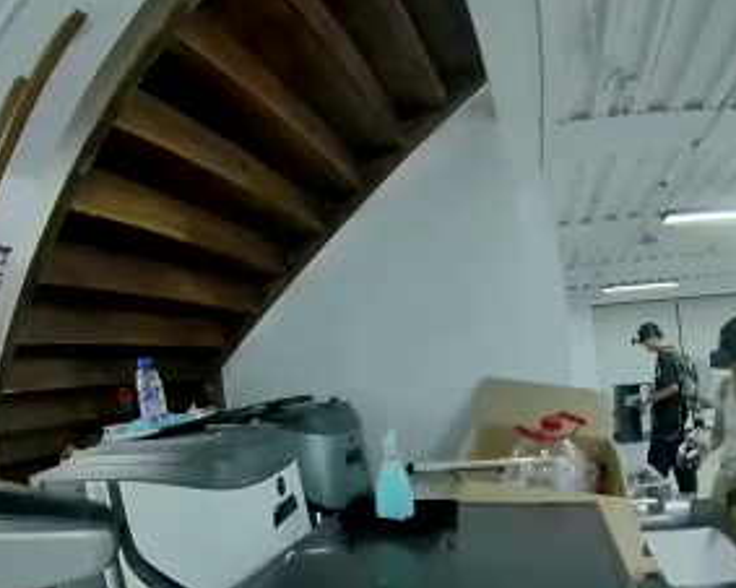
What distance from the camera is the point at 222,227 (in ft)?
5.36

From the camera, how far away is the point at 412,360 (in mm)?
1853

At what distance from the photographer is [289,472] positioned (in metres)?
0.96

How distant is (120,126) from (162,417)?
0.81 m

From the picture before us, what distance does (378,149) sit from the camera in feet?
6.41

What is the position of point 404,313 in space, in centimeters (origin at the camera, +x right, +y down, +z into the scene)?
(17.4, 8.9, 189.6)

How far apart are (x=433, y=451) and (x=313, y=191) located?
1.37m

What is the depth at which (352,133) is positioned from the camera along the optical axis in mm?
1792

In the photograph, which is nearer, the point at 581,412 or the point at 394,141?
the point at 581,412

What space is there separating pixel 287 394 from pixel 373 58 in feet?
5.28

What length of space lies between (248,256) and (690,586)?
1976 mm

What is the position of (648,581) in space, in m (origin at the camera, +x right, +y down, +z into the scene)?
(0.786, 0.703, 0.738)

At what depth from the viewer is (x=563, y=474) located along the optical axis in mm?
978

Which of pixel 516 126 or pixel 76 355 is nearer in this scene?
pixel 76 355

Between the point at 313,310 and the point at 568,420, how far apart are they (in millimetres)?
1341

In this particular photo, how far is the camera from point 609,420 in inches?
56.99

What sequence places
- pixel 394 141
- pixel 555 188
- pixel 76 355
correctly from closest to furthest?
pixel 76 355
pixel 394 141
pixel 555 188

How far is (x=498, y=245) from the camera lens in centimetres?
183.7

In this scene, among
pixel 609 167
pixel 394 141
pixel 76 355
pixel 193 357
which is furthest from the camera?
pixel 609 167

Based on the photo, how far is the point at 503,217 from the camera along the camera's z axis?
1.85 m

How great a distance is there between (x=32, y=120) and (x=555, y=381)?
2442 millimetres

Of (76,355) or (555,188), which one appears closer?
(76,355)

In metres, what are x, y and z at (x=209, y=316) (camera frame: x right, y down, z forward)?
(-0.843, 0.090, 2.026)
